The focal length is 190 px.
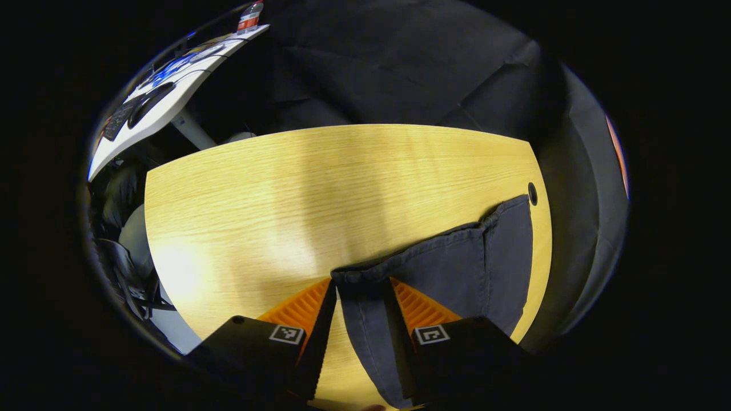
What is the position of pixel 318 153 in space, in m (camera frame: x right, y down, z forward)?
(-0.043, -0.059, 0.161)

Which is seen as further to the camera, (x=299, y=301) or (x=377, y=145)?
(x=377, y=145)

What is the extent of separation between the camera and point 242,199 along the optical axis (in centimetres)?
13.8

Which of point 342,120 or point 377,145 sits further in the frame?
point 342,120

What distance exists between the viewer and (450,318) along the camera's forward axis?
0.258ft

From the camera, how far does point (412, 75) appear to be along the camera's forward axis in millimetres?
392

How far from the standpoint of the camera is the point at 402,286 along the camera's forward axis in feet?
0.421

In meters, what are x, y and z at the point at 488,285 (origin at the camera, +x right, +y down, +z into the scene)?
(0.166, 0.116, 0.183)

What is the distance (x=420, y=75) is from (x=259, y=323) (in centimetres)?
64.3

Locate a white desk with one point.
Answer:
[171, 105]

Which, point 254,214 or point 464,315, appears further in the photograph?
point 464,315

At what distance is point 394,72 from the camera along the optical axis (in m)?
0.397

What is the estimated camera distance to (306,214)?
0.151 m

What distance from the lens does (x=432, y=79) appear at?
38.0cm

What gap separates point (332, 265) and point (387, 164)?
4.76 inches

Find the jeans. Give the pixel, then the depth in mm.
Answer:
[457, 268], 174 mm

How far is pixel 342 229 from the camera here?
157 millimetres

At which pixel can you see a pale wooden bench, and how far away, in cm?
(274, 194), 14.7 cm

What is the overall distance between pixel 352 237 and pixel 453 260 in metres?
0.113

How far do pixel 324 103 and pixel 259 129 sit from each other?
406 mm
